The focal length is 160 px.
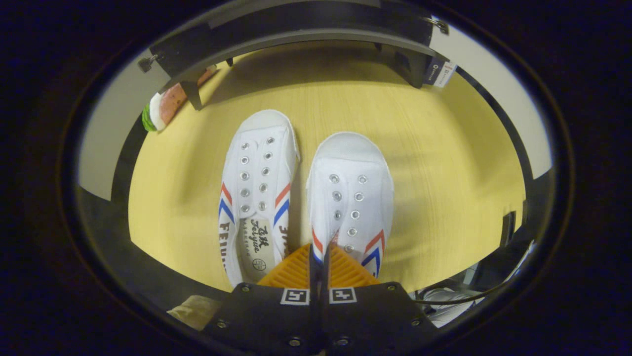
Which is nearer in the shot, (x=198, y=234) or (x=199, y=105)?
(x=198, y=234)

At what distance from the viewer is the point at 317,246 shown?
0.126 m

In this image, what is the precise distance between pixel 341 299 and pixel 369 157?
0.462ft

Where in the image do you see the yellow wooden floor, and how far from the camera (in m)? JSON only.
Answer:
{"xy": [444, 163], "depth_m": 0.181}

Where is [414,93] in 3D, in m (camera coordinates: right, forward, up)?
(0.201, 0.228, 0.207)

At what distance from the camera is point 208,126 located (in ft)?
0.757

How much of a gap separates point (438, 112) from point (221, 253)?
1.372 ft

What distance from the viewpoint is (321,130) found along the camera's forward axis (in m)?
0.208

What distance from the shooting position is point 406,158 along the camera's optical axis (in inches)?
7.37

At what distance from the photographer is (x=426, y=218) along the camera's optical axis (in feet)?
0.532

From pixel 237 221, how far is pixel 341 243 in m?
0.107

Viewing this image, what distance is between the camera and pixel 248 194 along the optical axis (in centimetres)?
14.6

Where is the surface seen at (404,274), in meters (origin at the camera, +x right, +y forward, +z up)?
(0.110, 0.143, -0.132)

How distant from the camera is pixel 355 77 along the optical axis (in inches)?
9.72

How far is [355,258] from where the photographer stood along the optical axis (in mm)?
127

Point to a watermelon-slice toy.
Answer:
[160, 108]

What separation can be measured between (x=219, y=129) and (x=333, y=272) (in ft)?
0.937

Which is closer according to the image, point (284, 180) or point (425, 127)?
point (284, 180)

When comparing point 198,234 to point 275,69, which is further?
point 275,69
